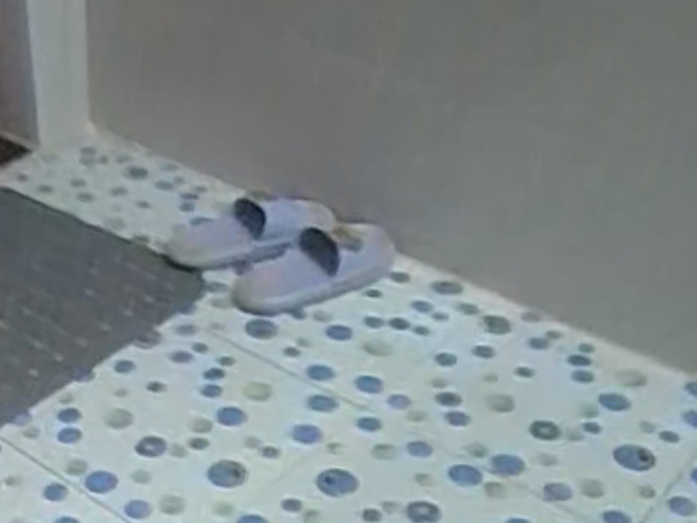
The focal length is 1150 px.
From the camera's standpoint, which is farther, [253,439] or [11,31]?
[11,31]

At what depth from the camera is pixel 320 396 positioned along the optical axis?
1320mm

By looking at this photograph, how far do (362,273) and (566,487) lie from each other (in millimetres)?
413

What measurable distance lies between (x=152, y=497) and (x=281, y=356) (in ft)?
0.995

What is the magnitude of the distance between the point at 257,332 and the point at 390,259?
0.693 ft

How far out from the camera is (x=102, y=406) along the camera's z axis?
1.247 m

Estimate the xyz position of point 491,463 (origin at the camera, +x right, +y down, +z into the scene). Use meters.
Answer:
(0.148, 0.215, 1.251)

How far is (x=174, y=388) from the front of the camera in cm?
131.1

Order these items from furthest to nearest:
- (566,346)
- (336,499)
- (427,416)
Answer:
1. (566,346)
2. (427,416)
3. (336,499)

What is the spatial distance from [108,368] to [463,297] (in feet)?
1.548

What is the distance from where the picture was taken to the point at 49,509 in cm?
110.3

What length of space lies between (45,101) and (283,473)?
680mm

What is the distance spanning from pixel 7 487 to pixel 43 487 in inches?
1.48

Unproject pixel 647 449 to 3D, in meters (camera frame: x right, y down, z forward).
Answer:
(0.319, 0.207, 1.321)

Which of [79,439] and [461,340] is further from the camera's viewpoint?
[461,340]

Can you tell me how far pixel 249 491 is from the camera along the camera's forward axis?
1161 mm

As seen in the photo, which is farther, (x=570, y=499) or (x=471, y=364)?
(x=471, y=364)

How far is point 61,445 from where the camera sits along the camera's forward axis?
3.885ft

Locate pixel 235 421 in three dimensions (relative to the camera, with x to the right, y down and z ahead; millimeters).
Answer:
(-124, 177, 1263)

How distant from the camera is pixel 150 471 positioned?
3.836 ft

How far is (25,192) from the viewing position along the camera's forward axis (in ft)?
5.376

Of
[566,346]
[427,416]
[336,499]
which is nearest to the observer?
[336,499]

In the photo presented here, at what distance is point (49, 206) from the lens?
1607 millimetres
